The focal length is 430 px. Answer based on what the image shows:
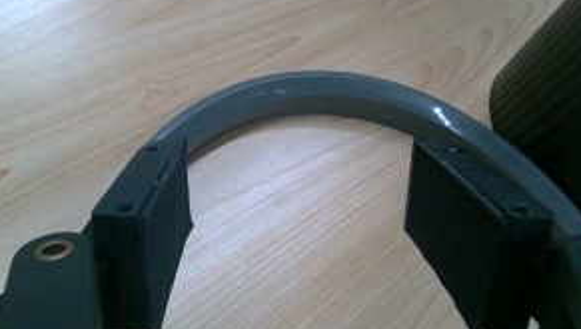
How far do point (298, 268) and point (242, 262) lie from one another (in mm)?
25

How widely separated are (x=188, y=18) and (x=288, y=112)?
8.4 centimetres

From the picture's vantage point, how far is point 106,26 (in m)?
0.22

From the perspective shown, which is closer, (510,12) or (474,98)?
(474,98)

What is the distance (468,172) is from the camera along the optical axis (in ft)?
0.28

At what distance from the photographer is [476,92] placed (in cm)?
30.0

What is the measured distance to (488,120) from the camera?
11.32 inches

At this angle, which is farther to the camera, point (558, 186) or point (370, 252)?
point (558, 186)

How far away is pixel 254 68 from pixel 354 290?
5.08 inches

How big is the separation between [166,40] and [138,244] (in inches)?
7.37

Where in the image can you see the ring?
(318, 90)

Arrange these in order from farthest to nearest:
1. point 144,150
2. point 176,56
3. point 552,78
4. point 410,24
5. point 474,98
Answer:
point 410,24, point 474,98, point 552,78, point 176,56, point 144,150

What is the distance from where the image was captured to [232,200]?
7.75 inches

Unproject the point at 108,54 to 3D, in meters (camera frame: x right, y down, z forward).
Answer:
(-0.094, -0.057, 0.215)

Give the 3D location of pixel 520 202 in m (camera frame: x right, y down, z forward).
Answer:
(0.039, 0.006, 0.076)

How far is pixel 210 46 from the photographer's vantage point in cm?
24.1

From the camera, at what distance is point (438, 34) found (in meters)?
0.32

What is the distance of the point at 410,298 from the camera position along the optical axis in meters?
0.20
